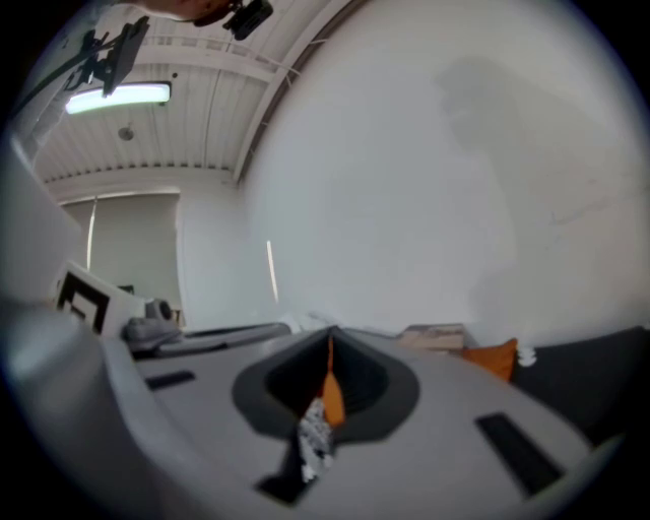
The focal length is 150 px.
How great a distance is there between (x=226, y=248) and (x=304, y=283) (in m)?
1.866

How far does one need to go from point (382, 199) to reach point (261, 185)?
5.130 ft

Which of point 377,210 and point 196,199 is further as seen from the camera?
point 196,199

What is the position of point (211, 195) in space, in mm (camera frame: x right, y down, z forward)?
(-1912, -992, 2088)

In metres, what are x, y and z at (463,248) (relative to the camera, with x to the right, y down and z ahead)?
(0.362, -0.019, 0.328)

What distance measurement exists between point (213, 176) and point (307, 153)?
2.307 m

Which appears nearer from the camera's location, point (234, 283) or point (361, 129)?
point (361, 129)

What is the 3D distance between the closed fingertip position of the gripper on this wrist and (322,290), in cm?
73.3

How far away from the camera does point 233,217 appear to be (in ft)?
7.429

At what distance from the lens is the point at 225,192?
7.333ft

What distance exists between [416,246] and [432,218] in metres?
0.094

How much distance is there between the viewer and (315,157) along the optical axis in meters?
0.801

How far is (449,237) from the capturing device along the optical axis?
35.6 cm

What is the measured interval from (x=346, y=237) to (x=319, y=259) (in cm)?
23.5

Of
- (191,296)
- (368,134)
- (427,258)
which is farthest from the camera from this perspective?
(191,296)

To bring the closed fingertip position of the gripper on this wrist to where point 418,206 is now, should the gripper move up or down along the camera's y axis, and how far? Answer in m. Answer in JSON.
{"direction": "up", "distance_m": 0.202}

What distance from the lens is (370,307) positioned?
581mm

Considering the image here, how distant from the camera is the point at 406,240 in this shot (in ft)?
1.502

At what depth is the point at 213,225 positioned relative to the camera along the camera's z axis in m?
2.068

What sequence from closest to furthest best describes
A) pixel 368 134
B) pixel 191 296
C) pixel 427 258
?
1. pixel 427 258
2. pixel 368 134
3. pixel 191 296

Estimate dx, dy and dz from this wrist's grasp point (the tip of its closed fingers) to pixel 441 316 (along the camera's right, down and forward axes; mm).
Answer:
(344, 128, 267)

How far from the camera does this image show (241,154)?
69.73 inches

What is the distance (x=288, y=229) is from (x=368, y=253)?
702 millimetres

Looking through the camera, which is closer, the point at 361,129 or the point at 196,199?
the point at 361,129

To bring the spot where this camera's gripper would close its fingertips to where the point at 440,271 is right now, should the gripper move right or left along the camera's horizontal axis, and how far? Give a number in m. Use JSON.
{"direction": "right", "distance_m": 0.331}

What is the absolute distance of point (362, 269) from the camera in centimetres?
60.8

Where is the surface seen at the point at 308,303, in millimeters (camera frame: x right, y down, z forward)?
(-123, 309, 957)
